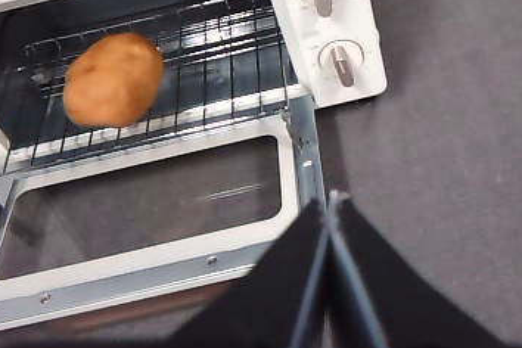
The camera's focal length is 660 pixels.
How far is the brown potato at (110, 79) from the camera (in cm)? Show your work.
True size ≈ 6.8 cm
Edges: (65, 79), (159, 79)
Apparent size = 159 - 65 = 94 px
Distance = focal length · true size / apparent size = 660 · 6.8 / 94 = 47.7 cm
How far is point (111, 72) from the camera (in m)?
0.50
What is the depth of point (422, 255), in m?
0.49
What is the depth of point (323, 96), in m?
0.57
